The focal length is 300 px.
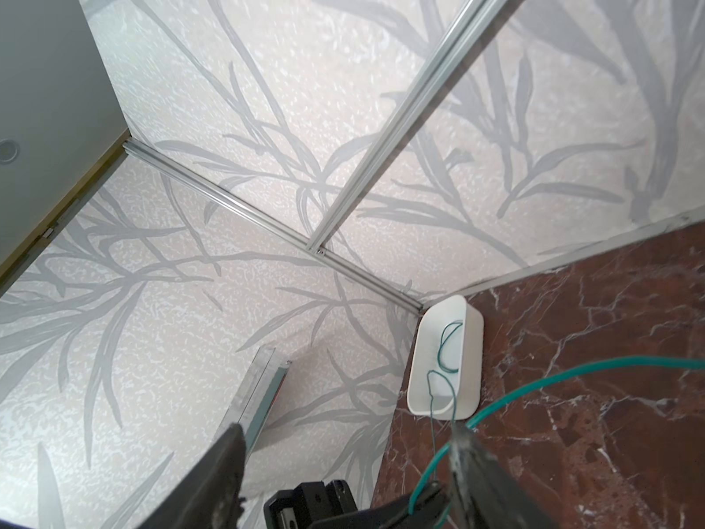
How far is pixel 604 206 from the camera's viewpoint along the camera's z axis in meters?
0.476

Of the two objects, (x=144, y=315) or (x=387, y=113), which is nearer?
(x=387, y=113)

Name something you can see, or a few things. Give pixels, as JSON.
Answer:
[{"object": "strand", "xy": [572, 373]}]

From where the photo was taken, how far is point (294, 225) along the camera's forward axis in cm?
86.1

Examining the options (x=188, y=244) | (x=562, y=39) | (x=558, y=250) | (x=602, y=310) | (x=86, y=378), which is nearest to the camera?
(x=562, y=39)

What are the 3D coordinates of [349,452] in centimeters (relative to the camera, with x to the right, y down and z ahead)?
(-1.0, 47.5, 79.9)

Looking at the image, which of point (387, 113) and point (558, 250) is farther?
point (558, 250)

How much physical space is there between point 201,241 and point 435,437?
735 mm

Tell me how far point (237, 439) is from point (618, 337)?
52.1cm

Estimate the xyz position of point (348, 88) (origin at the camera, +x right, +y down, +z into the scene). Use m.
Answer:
(-0.008, -0.257, 0.468)

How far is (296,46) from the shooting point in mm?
442

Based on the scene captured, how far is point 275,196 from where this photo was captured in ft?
2.557

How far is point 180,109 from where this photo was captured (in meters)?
0.627

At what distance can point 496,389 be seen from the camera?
1.812ft

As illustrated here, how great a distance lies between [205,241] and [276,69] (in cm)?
49.2

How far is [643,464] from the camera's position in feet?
1.109

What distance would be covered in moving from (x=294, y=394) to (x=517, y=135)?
0.725 metres

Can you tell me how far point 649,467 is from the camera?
0.334 m
